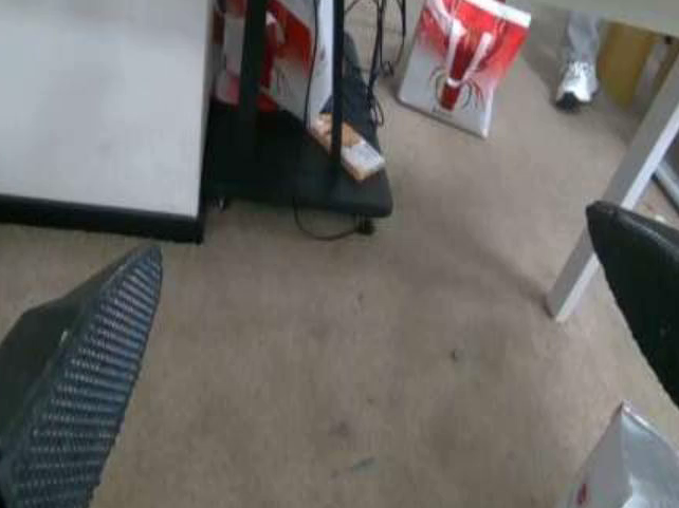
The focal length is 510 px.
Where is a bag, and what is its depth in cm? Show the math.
Location: (471, 36)
Opposite edges: (414, 36), (505, 72)
Size in the image = sqrt((505 - 414)**2 + (72 - 36)**2) = 98 px
Real size ~ 27.3 cm
Depth = focal length * real size / size in the image = 510 * 27.3 / 98 = 142.1 cm
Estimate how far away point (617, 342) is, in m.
1.155
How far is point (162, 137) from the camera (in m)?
0.926
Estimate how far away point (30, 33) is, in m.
0.804
